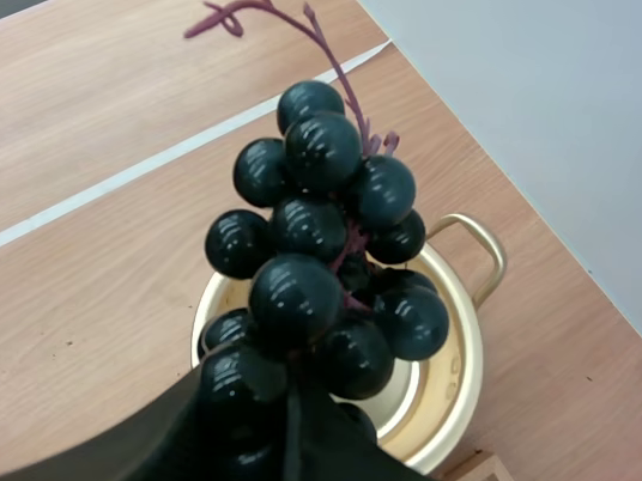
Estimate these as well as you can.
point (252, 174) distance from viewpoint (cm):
12.8
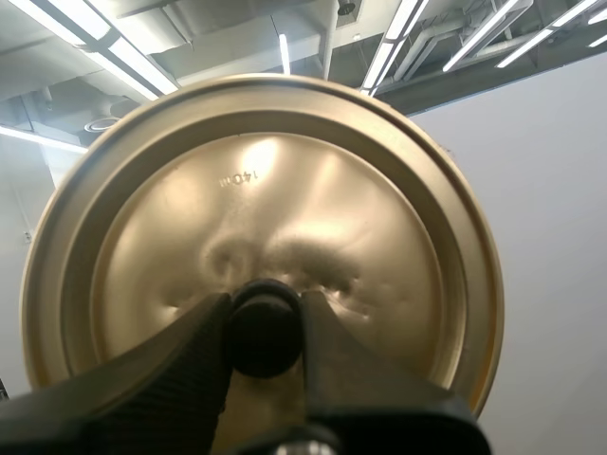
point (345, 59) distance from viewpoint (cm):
414.8
